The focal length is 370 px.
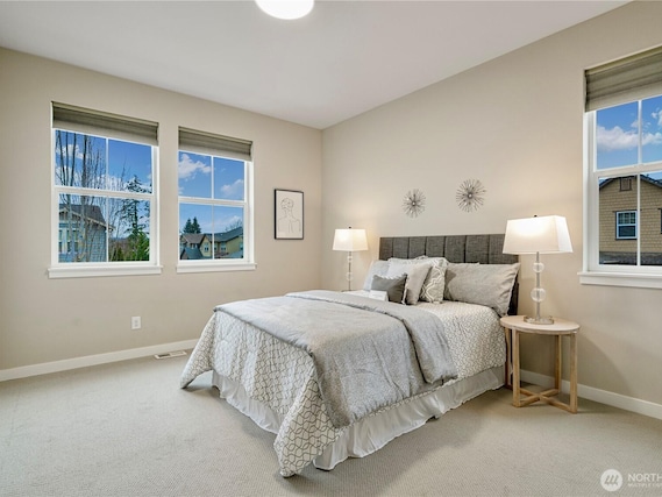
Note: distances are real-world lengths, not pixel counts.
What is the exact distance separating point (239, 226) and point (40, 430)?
276cm

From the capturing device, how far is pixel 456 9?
2551 millimetres

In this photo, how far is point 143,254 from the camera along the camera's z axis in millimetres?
3906

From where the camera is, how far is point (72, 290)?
11.2 ft

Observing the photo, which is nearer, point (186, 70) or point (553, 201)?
point (553, 201)

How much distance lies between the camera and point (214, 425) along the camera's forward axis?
2.34 m

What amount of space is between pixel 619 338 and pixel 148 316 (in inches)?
159

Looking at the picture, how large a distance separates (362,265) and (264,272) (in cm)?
122

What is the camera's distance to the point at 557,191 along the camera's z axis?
283 centimetres

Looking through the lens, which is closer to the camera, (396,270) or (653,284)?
(653,284)

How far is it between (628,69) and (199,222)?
161 inches

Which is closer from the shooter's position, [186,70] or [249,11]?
[249,11]

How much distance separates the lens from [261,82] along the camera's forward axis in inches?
145

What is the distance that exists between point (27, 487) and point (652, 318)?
142 inches

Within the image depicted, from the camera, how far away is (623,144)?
2634mm

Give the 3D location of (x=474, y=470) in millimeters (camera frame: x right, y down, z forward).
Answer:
(714, 1106, 1845)

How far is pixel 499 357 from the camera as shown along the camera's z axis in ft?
9.37

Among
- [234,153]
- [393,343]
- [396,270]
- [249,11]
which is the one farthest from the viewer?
[234,153]

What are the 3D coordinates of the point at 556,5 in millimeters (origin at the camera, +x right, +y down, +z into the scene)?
(1530, -1646, 2504)

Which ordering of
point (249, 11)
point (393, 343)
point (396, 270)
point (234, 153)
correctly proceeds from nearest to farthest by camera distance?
1. point (393, 343)
2. point (249, 11)
3. point (396, 270)
4. point (234, 153)

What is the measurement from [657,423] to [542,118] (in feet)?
7.35

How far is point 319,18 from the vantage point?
8.70 ft

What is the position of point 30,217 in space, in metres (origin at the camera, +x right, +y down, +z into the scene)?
(-2.57, -0.27, 3.22)
